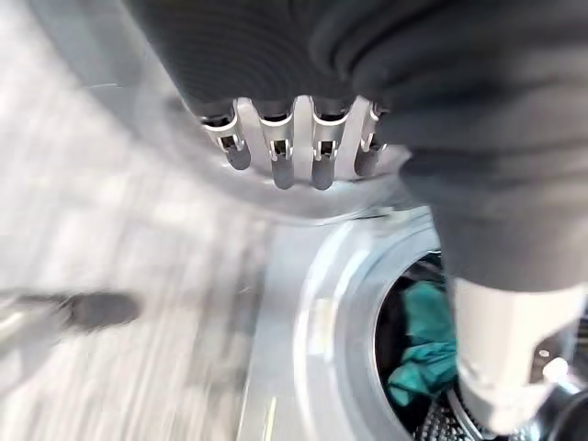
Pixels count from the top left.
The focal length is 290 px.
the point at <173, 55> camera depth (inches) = 3.0
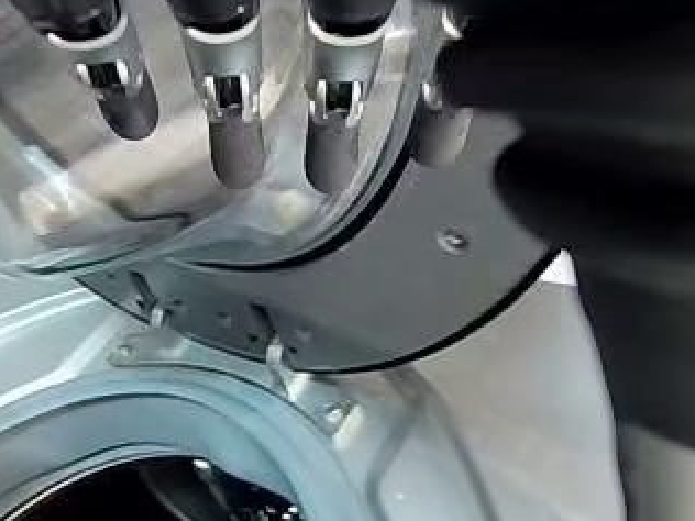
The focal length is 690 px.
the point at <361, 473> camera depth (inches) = 12.5
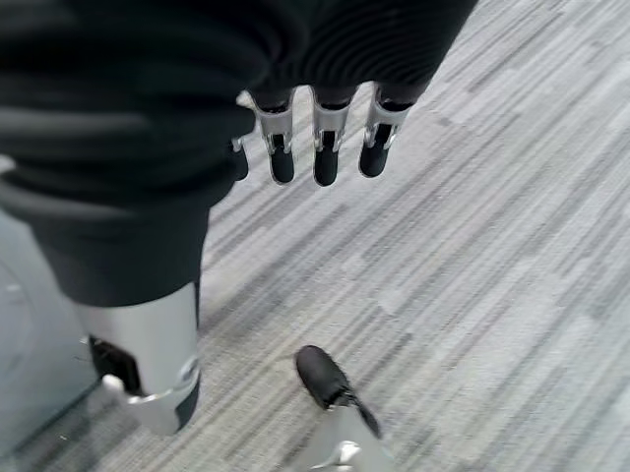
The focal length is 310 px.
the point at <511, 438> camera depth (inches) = 18.5
